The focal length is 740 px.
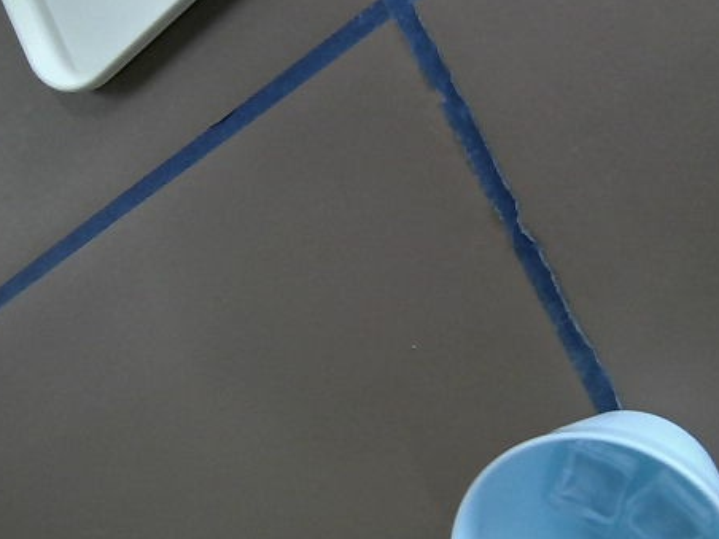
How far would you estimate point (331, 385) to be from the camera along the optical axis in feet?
1.024

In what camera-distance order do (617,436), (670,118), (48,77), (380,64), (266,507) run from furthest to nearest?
(48,77), (266,507), (380,64), (670,118), (617,436)

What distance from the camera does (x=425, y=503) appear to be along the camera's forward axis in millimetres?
293

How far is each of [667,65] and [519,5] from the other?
0.193ft

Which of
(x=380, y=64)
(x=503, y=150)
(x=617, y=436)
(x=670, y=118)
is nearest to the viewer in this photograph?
(x=617, y=436)

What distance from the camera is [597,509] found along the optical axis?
251mm

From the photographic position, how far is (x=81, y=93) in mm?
374

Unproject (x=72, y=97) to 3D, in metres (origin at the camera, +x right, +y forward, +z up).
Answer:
(-0.145, 0.377, 0.087)

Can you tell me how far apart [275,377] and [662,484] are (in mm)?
163

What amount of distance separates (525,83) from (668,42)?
0.051 metres

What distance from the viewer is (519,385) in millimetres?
275

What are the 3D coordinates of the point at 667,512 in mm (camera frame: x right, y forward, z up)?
(103, 242, -81)

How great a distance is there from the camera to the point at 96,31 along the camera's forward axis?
368 mm

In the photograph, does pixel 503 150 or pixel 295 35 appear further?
pixel 295 35

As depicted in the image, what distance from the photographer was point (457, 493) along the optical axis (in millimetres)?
287

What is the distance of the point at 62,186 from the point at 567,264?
0.258 meters

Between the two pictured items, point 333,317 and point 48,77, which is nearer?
point 333,317

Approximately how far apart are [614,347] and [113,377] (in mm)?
240

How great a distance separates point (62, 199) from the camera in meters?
0.382

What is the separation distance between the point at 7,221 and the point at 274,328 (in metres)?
0.176

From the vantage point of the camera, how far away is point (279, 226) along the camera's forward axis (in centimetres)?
32.2

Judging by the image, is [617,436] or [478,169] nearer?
[617,436]

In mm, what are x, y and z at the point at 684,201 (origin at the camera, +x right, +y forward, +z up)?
(111, 248, 23)
